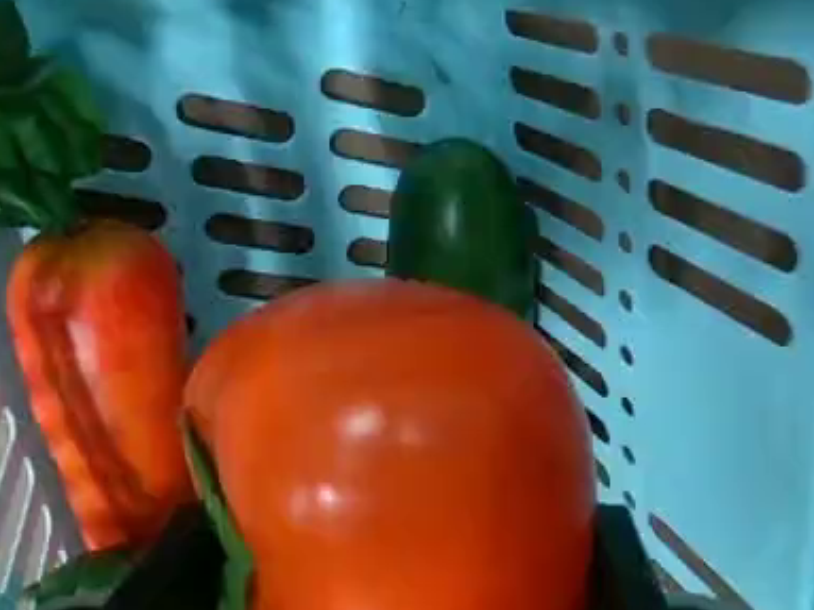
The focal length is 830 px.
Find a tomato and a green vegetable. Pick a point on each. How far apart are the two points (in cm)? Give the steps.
Tomato: pixel (389, 494), depth: about 11.3 cm
Green vegetable: pixel (464, 222), depth: about 23.2 cm
Difference in the image plane: about 4.2 cm
Depth difference = 23.2 - 11.3 = 11.9 cm
Distance = sqrt(difference in the image plane^2 + depth difference^2) = sqrt(4.2^2 + 11.9^2) = 12.6 cm
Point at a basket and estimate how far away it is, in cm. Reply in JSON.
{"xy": [789, 151], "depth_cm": 15.0}
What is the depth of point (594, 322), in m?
0.233
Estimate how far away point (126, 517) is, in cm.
22.2
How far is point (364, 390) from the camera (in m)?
0.116
